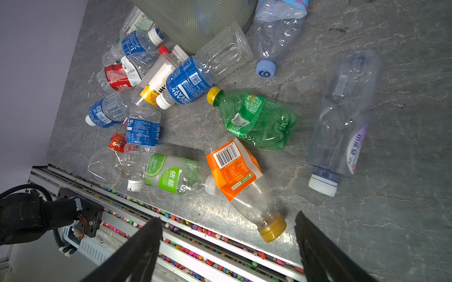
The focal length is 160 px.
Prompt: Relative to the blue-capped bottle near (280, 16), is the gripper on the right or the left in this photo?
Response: left

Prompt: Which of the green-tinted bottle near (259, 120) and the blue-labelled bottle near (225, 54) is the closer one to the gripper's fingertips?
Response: the green-tinted bottle

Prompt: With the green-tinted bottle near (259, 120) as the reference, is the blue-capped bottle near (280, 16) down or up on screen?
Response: up

